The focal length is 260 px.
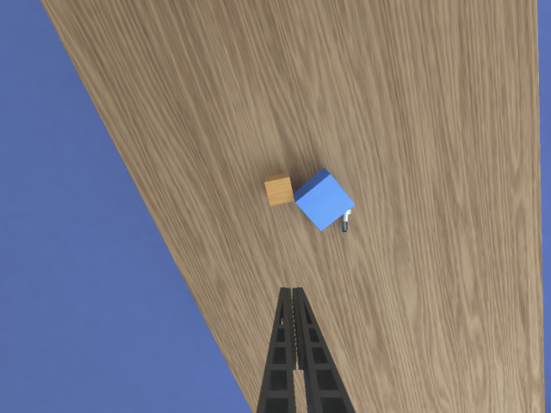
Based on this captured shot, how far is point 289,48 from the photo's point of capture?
12.02 inches

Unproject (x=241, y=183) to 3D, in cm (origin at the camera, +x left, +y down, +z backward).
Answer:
(4.7, -3.2, -35.7)

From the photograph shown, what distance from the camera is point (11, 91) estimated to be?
1039 mm

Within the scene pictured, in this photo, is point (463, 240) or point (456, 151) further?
point (463, 240)

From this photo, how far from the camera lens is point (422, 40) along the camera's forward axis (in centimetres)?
30.2

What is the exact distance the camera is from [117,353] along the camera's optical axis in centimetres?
146.1

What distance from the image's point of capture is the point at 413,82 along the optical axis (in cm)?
31.5

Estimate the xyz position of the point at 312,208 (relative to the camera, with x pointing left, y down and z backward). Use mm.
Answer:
(-46, 3, -321)

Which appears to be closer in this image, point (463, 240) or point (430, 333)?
point (463, 240)

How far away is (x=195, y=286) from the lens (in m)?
0.409

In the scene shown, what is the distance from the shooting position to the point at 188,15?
0.971 ft

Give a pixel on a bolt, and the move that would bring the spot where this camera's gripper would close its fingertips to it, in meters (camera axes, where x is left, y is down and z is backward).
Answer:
[345,220], offset (-0.089, -0.030, -0.214)

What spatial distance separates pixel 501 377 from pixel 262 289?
0.466 metres

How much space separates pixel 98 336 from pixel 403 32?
1.844 metres

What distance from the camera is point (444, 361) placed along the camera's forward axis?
0.453 metres

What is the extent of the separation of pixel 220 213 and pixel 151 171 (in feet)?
0.361

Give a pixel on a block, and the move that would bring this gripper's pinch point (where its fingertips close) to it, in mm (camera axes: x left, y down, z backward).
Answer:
[279,188], offset (4, -72, -179)

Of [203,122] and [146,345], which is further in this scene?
[146,345]

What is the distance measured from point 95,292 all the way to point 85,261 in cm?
18.7
